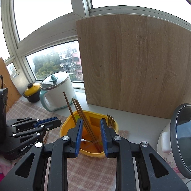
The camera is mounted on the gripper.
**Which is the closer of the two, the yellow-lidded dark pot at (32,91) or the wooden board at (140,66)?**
The wooden board is nearer the lens.

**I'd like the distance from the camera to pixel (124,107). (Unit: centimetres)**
40.7 cm, roughly.

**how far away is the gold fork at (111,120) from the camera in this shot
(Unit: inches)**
9.0 in from the camera.

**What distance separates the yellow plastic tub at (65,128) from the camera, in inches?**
About 9.4 in from the camera.

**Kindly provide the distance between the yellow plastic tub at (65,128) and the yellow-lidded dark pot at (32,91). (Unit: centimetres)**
Looks like 45.5 cm.

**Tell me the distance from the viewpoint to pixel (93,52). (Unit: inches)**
The depth is 12.6 in.

